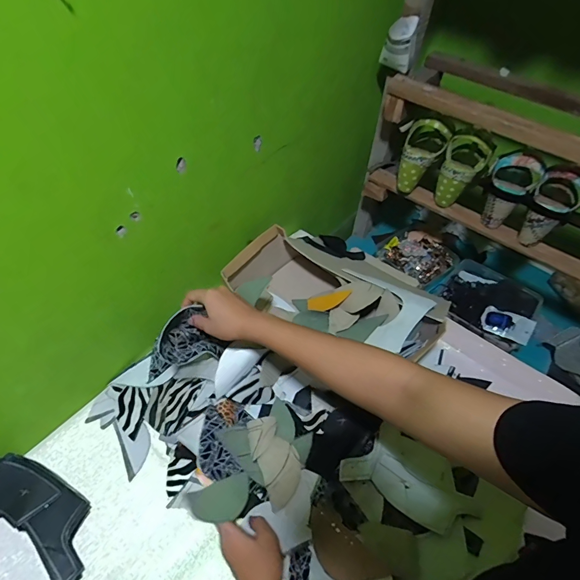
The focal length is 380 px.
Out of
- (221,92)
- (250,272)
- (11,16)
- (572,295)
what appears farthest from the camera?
(572,295)

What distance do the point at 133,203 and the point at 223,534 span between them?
420mm

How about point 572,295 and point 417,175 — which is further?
point 572,295

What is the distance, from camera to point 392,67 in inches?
28.64

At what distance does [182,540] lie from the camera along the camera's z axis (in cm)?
50.3

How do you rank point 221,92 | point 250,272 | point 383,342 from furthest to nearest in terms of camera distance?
point 250,272 > point 383,342 > point 221,92

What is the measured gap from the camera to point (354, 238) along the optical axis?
3.558 feet

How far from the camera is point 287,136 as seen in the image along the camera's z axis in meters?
0.67

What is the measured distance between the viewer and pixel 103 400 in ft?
1.97

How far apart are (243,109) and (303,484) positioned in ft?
1.76

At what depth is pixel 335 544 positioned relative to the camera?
488 mm

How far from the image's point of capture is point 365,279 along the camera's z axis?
69.7 centimetres

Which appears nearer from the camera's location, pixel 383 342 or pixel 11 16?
pixel 11 16

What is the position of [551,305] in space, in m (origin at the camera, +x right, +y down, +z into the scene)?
(0.658, 0.038, 0.959)

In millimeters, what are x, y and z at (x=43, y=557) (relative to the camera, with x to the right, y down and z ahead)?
(-303, 329, 469)

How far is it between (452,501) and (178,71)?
665 millimetres

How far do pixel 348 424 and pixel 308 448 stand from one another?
0.218 ft

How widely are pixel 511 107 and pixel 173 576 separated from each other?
3.346ft

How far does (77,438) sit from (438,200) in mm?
770

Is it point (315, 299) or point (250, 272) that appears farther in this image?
point (250, 272)

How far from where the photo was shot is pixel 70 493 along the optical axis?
517mm

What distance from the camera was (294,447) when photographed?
0.53 m

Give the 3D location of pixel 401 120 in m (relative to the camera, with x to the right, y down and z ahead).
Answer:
(0.222, -0.337, 0.757)
